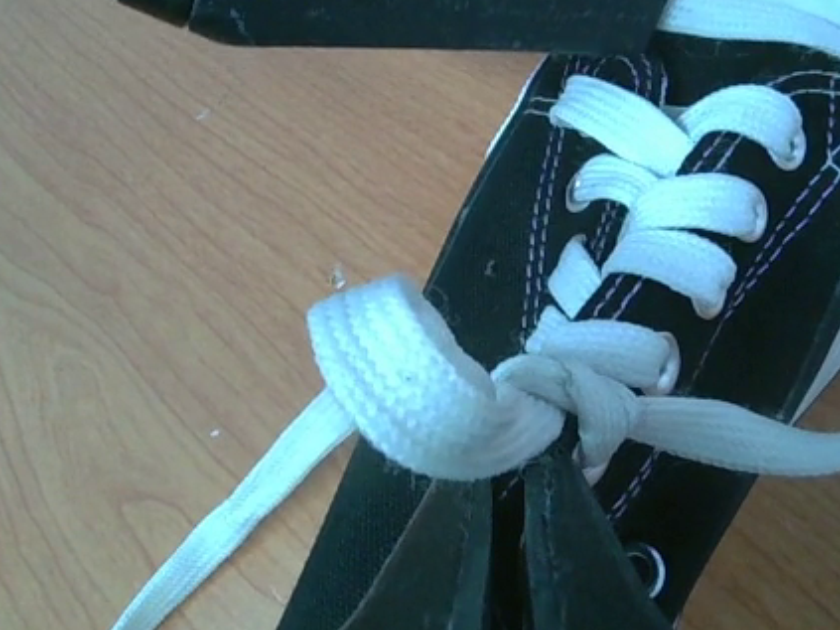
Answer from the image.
Quick one: lateral offset from the jaws to the shoe, in millimeters?

right: 30 millimetres

How far away from the viewer does the shoe sit, in millimeters?

122 millimetres

In the gripper's camera frame: up or down to point at the shoe?

up

